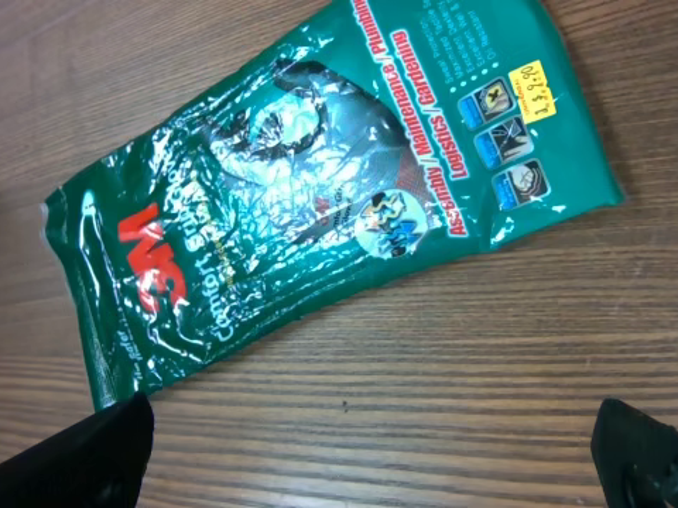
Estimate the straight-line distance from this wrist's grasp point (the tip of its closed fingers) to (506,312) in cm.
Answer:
11.0

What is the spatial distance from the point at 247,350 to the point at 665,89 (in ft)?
0.716

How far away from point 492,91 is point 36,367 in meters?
0.330

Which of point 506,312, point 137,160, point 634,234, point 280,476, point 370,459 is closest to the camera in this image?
point 634,234

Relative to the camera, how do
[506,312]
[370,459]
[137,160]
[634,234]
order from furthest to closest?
1. [137,160]
2. [370,459]
3. [506,312]
4. [634,234]

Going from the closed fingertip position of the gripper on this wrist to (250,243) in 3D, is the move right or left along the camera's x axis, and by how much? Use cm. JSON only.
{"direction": "left", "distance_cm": 4.9}

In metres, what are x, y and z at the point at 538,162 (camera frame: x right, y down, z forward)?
(0.075, -0.034, 0.165)

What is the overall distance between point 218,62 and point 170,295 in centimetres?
13.0

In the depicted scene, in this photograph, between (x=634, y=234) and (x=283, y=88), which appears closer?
(x=634, y=234)

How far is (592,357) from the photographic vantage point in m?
0.170

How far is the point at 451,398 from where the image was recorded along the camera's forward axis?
0.637 ft

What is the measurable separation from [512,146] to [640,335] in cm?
8.6

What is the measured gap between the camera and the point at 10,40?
34.2cm

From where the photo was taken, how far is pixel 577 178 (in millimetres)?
159

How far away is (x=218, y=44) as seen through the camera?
0.256 m

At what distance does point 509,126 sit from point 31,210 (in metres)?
0.315

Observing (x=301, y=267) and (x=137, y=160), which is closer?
(x=301, y=267)

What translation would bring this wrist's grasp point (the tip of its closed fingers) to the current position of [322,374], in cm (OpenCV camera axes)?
(-1.4, 2.4, 12.8)

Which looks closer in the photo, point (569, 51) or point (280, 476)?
point (569, 51)

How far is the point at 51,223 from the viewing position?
291 mm

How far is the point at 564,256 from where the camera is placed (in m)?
0.175

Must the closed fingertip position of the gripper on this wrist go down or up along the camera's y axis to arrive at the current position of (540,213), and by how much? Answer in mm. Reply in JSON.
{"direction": "up", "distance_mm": 50}

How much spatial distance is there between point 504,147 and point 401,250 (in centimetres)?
5.7

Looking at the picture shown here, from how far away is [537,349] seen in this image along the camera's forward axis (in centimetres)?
17.9

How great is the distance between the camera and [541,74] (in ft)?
0.534

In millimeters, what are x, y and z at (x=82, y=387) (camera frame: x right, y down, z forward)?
(-160, 84, 298)

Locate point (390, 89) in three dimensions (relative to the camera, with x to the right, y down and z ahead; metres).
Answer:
(0.022, -0.069, 0.190)
